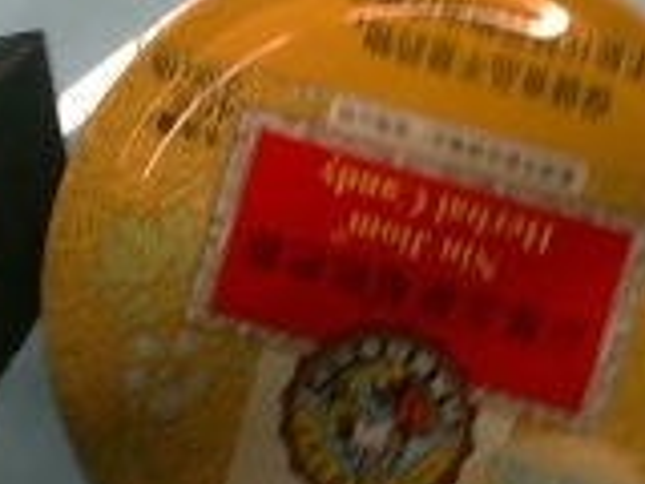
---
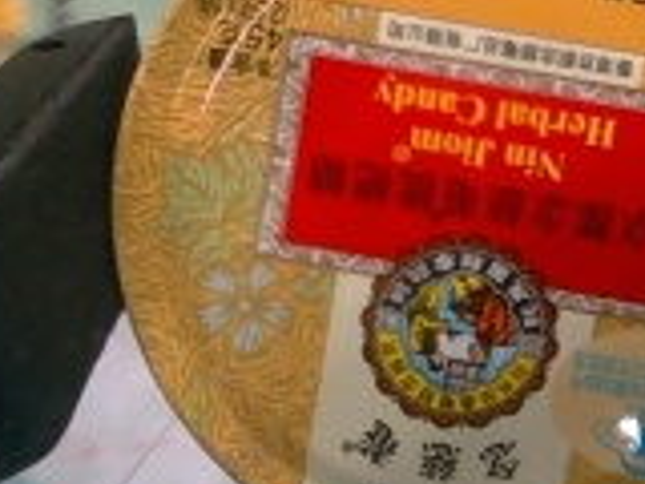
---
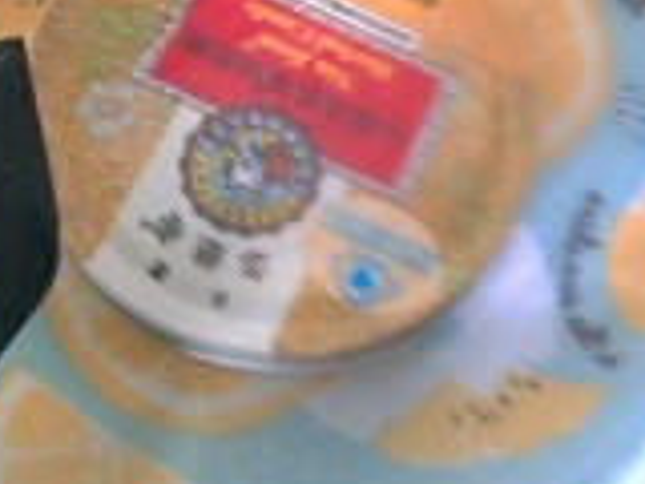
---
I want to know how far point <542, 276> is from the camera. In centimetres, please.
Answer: 13.7 cm.
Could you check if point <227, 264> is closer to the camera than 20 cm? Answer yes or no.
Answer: Yes.
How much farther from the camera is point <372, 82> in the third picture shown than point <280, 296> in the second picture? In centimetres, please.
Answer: 4.2 cm.
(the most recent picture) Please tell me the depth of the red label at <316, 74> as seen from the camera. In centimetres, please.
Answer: 12.1 cm.
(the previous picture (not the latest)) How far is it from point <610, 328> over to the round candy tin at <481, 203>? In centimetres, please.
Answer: 1.6 cm.
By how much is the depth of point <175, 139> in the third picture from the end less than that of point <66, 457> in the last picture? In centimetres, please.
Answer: 4.4 cm.
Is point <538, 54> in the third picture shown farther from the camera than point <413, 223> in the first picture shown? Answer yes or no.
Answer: Yes.
